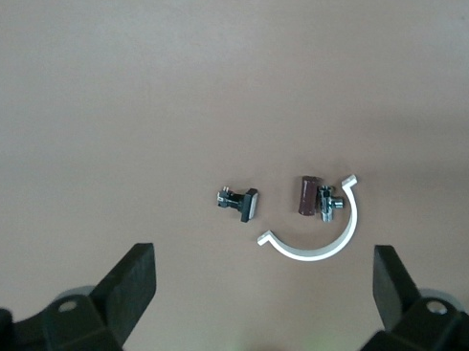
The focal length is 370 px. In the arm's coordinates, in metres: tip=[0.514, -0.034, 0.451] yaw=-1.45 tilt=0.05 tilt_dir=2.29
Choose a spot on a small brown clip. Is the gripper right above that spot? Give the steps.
Small brown clip: pixel (308, 194)
Spot straight below the gripper: (291, 131)
Offset right in the image ≈ 0.026 m
Offset up in the image ≈ -0.101 m
Image right, in the arm's axes = (cos(yaw), sin(yaw)) = (cos(-1.45), sin(-1.45)) = (0.121, -0.993)
Image up, in the arm's axes = (-sin(yaw), cos(yaw)) = (0.993, 0.121)
Move = offset right × image right + offset up × image up = 0.026 × (0.121, -0.993) + (-0.101) × (0.993, 0.121) = (-0.097, -0.038) m
Target = tip + move = (0.514, -0.034) + (-0.097, -0.038) = (0.417, -0.072) m
Length of the move = √((-0.097)² + (-0.038)²) = 0.104 m
Lined up (within 0.02 m)? 0.104 ≥ 0.02, so no
